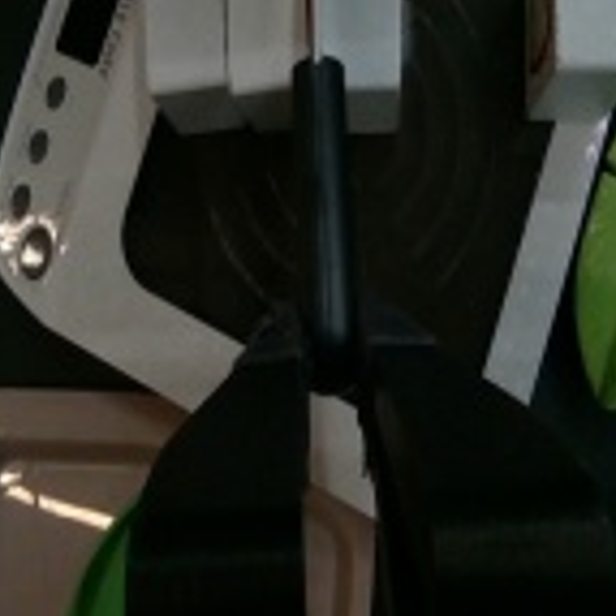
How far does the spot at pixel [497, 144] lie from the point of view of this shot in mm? 177
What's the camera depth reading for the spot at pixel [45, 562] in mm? 218
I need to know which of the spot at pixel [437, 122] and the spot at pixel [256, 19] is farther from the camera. spot at pixel [437, 122]
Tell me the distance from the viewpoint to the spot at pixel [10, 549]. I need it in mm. 219
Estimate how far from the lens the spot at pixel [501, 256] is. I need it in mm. 176
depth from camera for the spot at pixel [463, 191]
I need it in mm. 178
